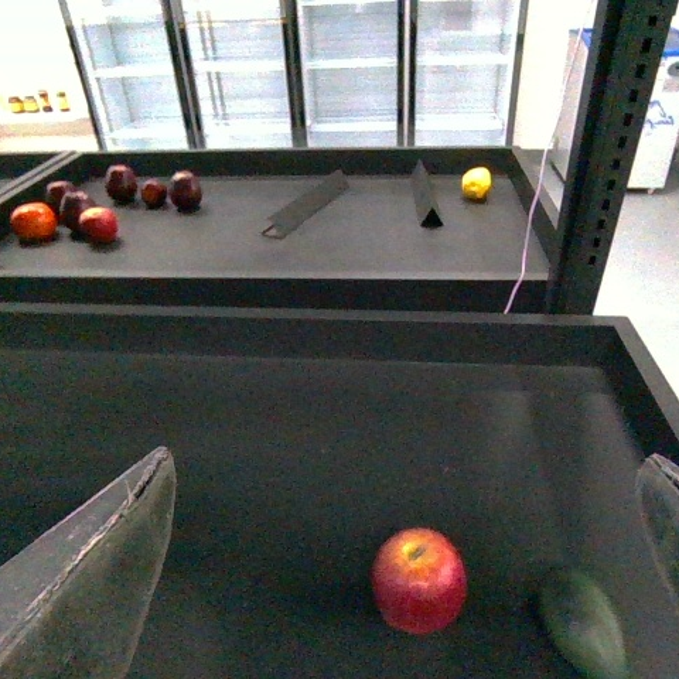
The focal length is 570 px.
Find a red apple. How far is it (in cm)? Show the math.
Position in the image: (418, 572)
Endpoints: (372, 580), (466, 580)
Apparent span = 466 - 372 = 94 px
Actual span ≈ 7.8 cm
Distance = focal length · actual span / apparent span = 570 · 7.8 / 94 = 47.3 cm
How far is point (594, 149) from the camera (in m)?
0.671
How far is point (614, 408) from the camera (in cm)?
72.3
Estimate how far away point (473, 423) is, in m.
0.702
